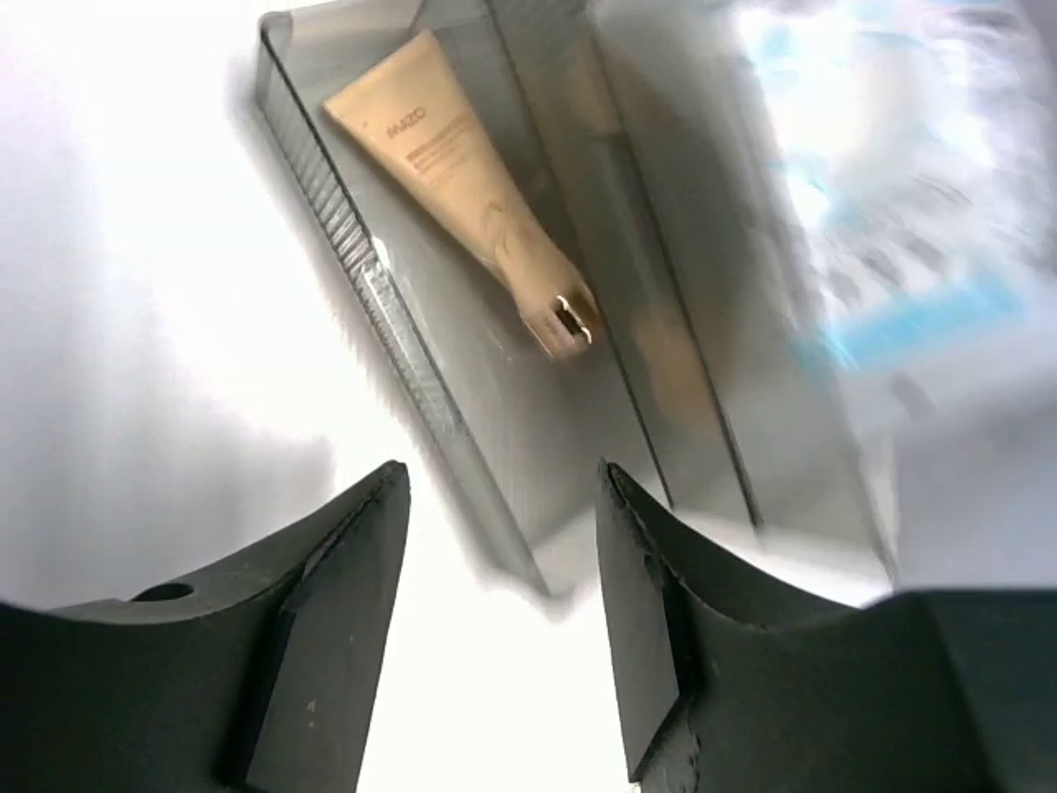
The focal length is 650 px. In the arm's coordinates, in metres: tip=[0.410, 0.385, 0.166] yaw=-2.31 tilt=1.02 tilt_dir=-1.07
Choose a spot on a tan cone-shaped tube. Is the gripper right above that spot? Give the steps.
Tan cone-shaped tube: at (408, 114)
Where the gripper would land: (349, 458)
Error right in the picture ≈ 0.014 m
Error up in the picture ≈ 0.144 m
Picture right, in the arm's axes = (cos(yaw), sin(yaw)) = (cos(-2.31), sin(-2.31)) = (-0.674, -0.739)
Picture up, in the arm's axes = (-sin(yaw), cos(yaw)) = (0.739, -0.674)
Move = error right × picture right + error up × picture up = 0.014 × (-0.674, -0.739) + 0.144 × (0.739, -0.674) = (0.097, -0.107) m
New position = tip + move = (0.410, 0.385) + (0.097, -0.107) = (0.507, 0.278) m
Distance to move = √(0.097² + (-0.107)²) = 0.144 m
Lined up (within 0.02 m)? 0.144 ≥ 0.02, so no
